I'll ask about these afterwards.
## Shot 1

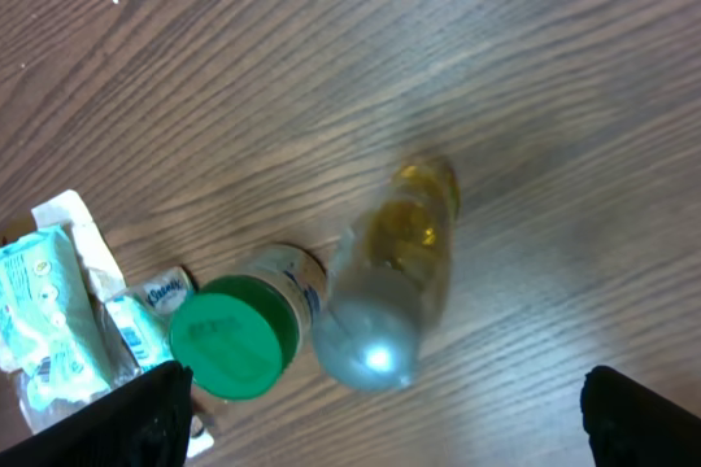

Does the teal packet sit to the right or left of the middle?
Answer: Left.
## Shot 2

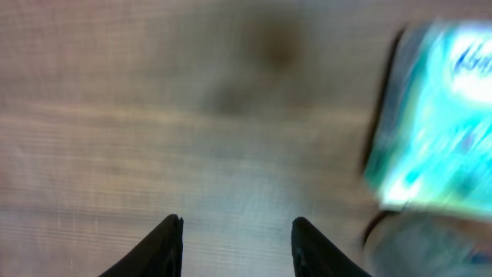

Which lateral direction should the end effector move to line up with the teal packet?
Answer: Right.
